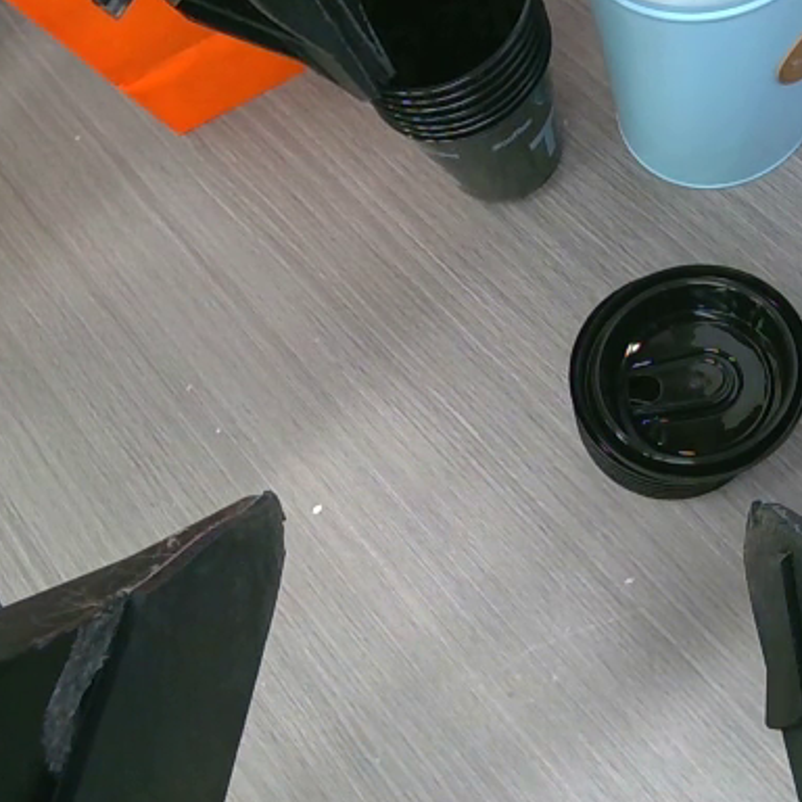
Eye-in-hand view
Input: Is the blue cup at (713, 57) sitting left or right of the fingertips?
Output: I'm going with right.
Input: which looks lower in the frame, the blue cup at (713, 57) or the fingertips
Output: The fingertips are lower in the frame.
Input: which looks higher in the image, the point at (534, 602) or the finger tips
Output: In the image, the finger tips appear higher than the point at (534, 602).
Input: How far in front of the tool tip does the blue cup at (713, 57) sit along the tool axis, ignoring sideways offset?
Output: 9.2 in forward.
